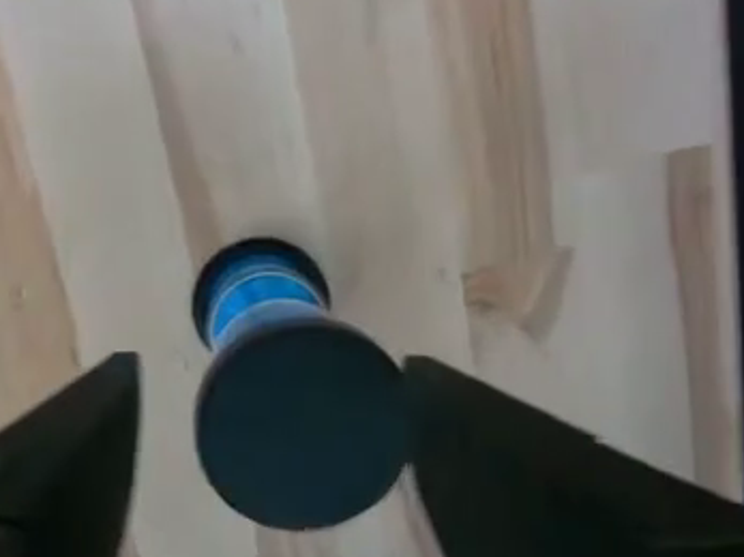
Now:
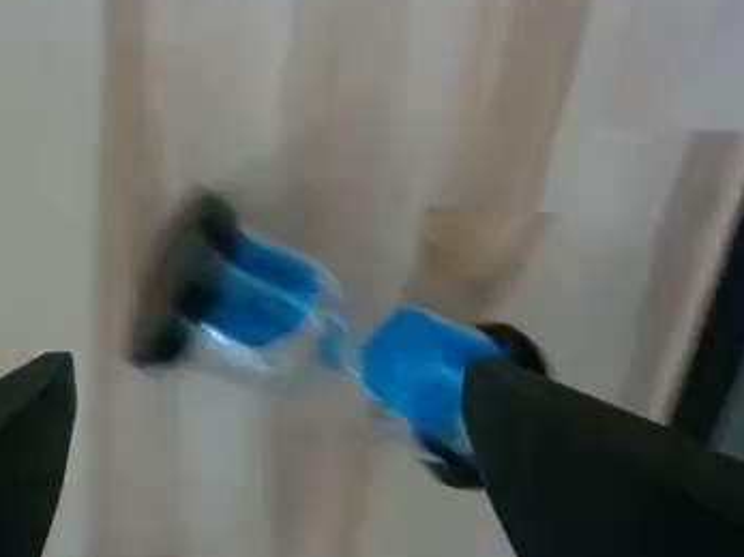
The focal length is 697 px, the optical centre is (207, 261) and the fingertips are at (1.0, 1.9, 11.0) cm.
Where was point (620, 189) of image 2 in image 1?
[620, 213]
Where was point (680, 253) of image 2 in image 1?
[696, 246]
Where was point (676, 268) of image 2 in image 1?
[697, 258]
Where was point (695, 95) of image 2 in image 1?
[653, 124]
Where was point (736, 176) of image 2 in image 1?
[718, 176]
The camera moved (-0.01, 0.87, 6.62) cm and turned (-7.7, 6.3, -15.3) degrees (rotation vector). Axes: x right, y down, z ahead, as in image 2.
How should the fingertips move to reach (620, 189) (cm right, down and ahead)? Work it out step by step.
Same point in image 1: (620, 213)
Lens distortion: small
With the camera's turn undone = (620, 213) rotated by (7.7, -6.3, 15.3) degrees = (536, 220)
Parallax in x = 536 - 620 = -84 px
Pixels from centre = 536 - 207 = 329 px
Depth = (focal length × move right - pixels from centre × move ahead) / parallax = (697 × (-0.01) - 329 × 6.62) / (-84) = (-6.97 - 2177.98) / (-84) = -2184.95 / (-84) = 26.0 cm
Right of the camera = (x - centre x) × depth / focal length = (620 - 207) × 26.0 / 697 = 15.4 cm
Down from the camera = (y - centre y) × depth / focal length = (189 - 261) × 26.0 / 697 = -2.7 cm
From the fingertips = (right, down, depth) - fingertips = (15.4, -2.7, 26.0) - (1.0, 1.9, 11.0) = (14.4, -4.6, 15.0) cm
Between the fingers? no
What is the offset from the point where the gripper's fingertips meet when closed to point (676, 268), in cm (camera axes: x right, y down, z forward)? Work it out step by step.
Same point in image 1: (697, 258)
Lens distortion: small
With the camera's turn undone = (697, 258) rotated by (7.7, -6.3, 15.3) degrees = (587, 280)
Parallax in x = 587 - 676 = -89 px
Pixels from centre = 587 - 207 = 380 px
Depth = (focal length × move right - pixels from centre × move ahead) / parallax = (697 × (-0.01) - 380 × 6.62) / (-89) = (-6.97 - 2515.6) / (-89) = -2522.57 / (-89) = 28.3 cm
Right of the camera ≈ 19.3 cm
Down from the camera ≈ 0.3 cm
From the fingertips = (right, down, depth) - fingertips = (19.3, 0.3, 28.3) - (1.0, 1.9, 11.0) = (18.3, -1.6, 17.3) cm
Between the fingers? no
